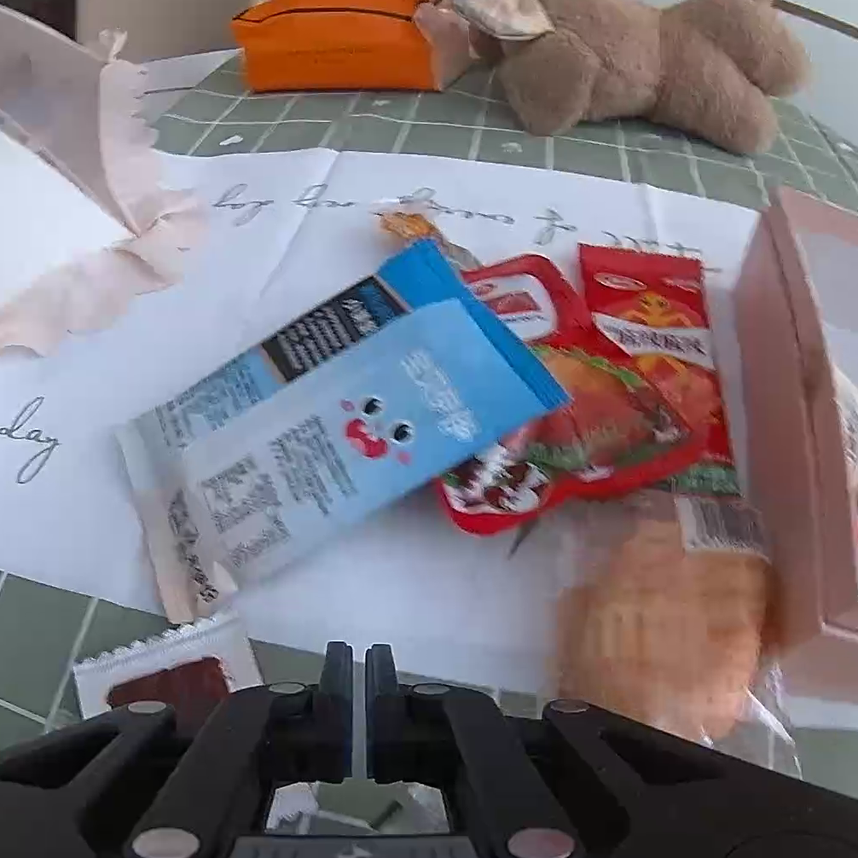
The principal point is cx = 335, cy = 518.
**Question:** The camera defines the axes x right, y up, z backward. What's the position of the brown plush toy relative to it in cm?
**Answer:** (13.8, 27.5, -29.3)

**Question:** Give the position of the orange pouch in the camera frame (x right, y up, z backward), in cm.
**Answer:** (-0.3, 33.3, -36.1)

**Question:** where is the blue packet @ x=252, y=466 relative to the camera? answer as x, y, z in cm, using x right, y up, z backward.
**Answer:** (-3.3, 1.3, -21.2)

